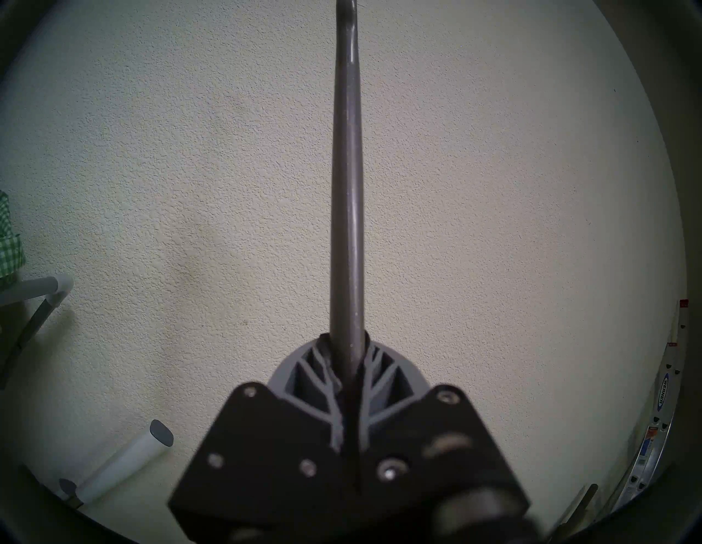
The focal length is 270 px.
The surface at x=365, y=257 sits 32.3 cm from the camera.
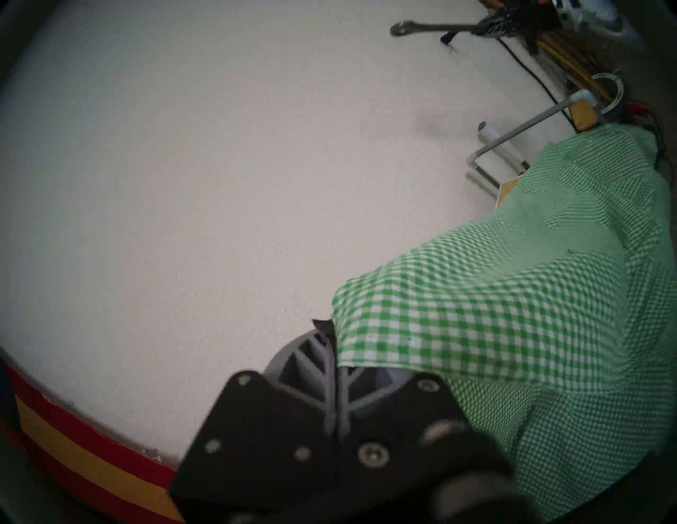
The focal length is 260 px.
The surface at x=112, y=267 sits 29.1 cm from the camera.
